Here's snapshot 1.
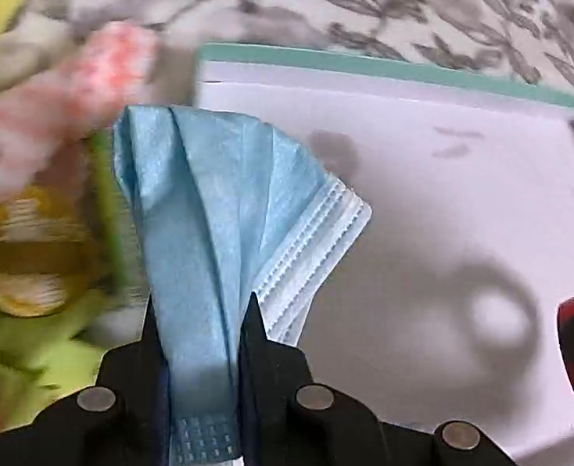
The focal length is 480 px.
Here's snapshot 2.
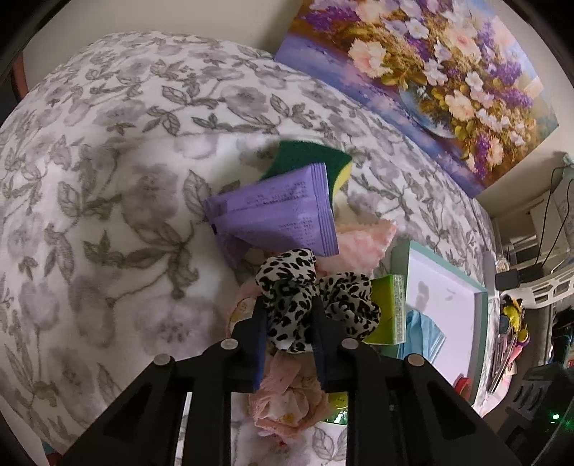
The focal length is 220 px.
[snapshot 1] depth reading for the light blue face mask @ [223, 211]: 11cm
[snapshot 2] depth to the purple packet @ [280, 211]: 14cm
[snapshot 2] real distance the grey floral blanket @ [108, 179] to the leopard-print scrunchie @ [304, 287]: 21cm
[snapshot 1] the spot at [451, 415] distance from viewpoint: 22cm
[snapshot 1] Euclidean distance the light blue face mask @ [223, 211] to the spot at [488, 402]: 20cm
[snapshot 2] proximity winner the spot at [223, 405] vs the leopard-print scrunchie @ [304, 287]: the spot at [223, 405]
